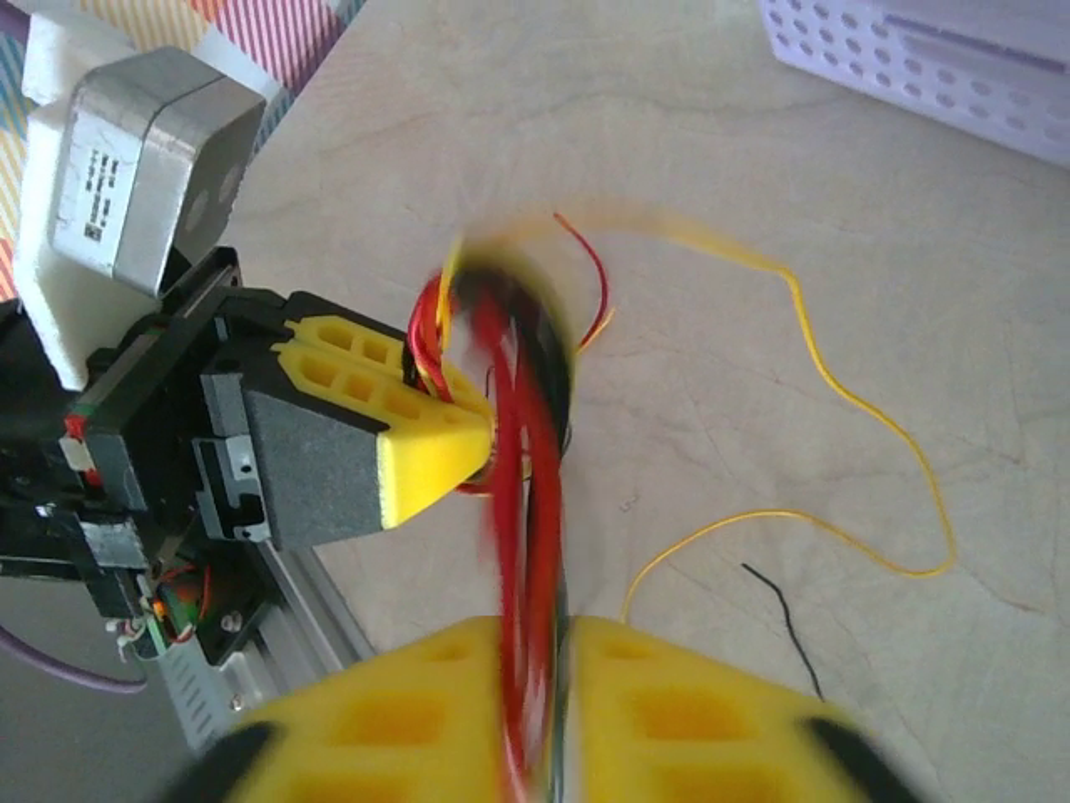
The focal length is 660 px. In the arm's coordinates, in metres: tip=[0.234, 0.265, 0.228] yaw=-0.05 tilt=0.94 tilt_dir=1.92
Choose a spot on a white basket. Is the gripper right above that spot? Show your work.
White basket: pixel (982, 71)
Where the gripper would land: (537, 651)
Offset right in the image ~ 0.111 m
Offset up in the image ~ 0.207 m
Image right, in the arm's axes = (cos(yaw), sin(yaw)) = (cos(-0.05), sin(-0.05)) = (0.999, -0.050)
Image up, in the arm's axes = (-sin(yaw), cos(yaw)) = (0.050, 0.999)
Move = offset right * image right + offset up * image up = 0.111 * (0.999, -0.050) + 0.207 * (0.050, 0.999) = (0.121, 0.201) m
Target = tip + move = (0.234, 0.265) + (0.121, 0.201) = (0.355, 0.466) m
Distance to move = sqrt(0.121**2 + 0.201**2) = 0.235 m
Lined up (within 0.02 m)? 0.235 >= 0.02, so no
